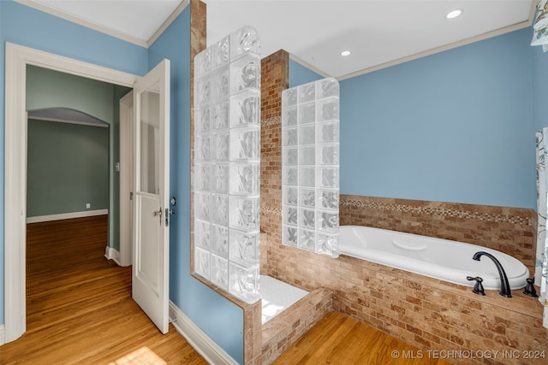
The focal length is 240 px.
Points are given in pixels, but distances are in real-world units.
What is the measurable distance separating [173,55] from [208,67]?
621mm

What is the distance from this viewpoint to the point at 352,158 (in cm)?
351

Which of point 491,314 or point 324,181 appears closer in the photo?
point 491,314

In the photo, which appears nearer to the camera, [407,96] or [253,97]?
[253,97]

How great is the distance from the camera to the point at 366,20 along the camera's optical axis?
2.21 metres

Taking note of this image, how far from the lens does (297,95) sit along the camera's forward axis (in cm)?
236

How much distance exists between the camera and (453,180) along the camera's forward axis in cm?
265

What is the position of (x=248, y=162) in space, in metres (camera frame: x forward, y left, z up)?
(1.33, 0.14, 0.11)

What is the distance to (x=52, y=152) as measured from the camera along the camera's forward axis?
589 centimetres

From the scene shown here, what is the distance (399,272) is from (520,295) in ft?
2.28

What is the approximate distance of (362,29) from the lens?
2.35 meters

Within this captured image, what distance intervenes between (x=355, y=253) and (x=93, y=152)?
7141 mm

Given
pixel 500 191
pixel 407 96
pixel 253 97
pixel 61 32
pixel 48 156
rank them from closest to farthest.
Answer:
pixel 253 97 < pixel 61 32 < pixel 500 191 < pixel 407 96 < pixel 48 156

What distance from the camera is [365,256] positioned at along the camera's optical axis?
2.14m

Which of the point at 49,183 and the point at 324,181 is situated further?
the point at 49,183

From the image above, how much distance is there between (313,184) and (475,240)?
5.87ft

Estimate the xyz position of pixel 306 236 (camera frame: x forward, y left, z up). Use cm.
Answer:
(236, -31, -53)

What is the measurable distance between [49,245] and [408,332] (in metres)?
5.20

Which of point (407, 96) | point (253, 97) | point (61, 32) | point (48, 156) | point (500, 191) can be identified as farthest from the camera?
point (48, 156)

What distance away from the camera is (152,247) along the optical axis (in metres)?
2.00

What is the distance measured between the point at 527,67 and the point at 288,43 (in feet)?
7.45

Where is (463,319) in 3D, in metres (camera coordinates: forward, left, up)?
(1.57, -1.23, -0.89)

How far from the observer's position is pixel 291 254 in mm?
2586
